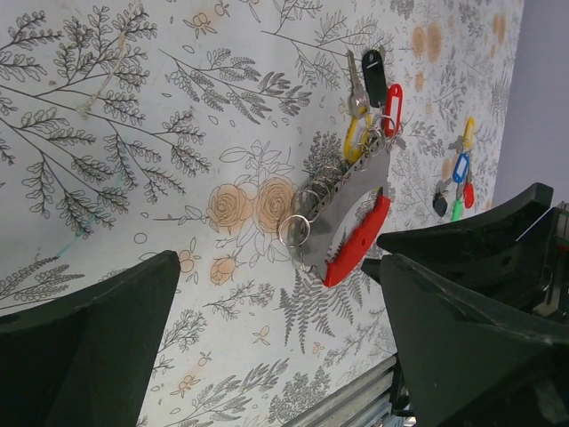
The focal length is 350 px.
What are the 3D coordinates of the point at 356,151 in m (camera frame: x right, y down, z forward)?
(0.060, -0.057, 0.297)

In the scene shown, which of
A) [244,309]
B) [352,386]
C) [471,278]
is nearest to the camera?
[471,278]

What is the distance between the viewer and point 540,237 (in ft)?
0.630

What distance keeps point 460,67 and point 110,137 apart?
1.485ft

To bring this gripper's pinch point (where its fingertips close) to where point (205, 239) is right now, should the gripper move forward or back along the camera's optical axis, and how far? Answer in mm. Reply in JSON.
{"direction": "forward", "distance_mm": 51}

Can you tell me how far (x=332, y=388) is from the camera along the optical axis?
0.330m

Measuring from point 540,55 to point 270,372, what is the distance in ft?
2.503

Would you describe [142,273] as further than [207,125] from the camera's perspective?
No

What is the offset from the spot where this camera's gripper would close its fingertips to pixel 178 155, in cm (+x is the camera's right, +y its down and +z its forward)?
(-5.2, -5.1, 3.0)

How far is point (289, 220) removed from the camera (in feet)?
0.818

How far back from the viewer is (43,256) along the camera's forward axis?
142mm

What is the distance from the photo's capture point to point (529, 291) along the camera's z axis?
170mm

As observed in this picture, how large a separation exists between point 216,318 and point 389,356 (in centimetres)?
28.7

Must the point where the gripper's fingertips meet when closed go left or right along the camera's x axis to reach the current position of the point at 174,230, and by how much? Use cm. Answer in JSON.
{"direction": "left", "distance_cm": 5.6}

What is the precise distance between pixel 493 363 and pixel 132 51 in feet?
0.578

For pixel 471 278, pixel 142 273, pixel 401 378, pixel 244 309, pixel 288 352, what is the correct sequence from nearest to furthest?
pixel 142 273
pixel 471 278
pixel 244 309
pixel 288 352
pixel 401 378

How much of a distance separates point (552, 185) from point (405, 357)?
702 millimetres

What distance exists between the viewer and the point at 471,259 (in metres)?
0.247

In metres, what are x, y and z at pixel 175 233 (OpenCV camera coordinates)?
(-0.059, 0.008, 0.185)

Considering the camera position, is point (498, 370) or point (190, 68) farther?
point (190, 68)

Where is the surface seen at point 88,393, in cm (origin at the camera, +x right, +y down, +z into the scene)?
(-4.8, 4.2, 8.3)

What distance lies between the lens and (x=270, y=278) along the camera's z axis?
0.245 m

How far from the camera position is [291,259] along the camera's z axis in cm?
25.8

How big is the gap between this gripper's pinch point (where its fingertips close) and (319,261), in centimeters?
13.8

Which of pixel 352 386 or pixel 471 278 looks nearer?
pixel 471 278

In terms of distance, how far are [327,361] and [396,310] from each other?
0.675 feet

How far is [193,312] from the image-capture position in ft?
0.661
